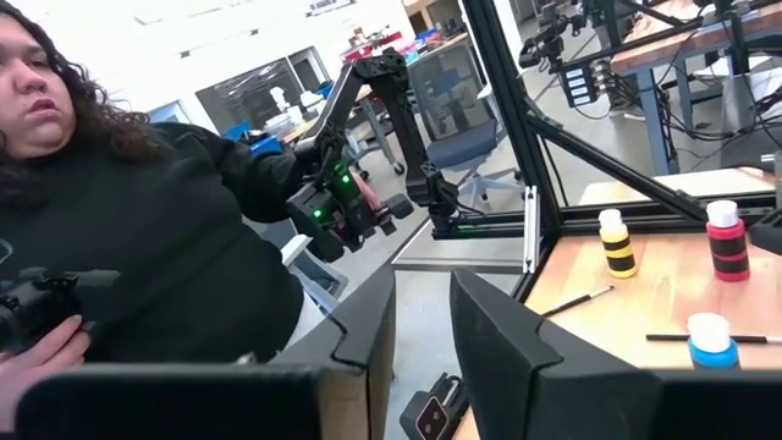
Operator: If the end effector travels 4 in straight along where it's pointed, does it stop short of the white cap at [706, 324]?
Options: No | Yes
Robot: Yes
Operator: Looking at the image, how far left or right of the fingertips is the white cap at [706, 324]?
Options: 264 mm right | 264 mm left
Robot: 264 mm right
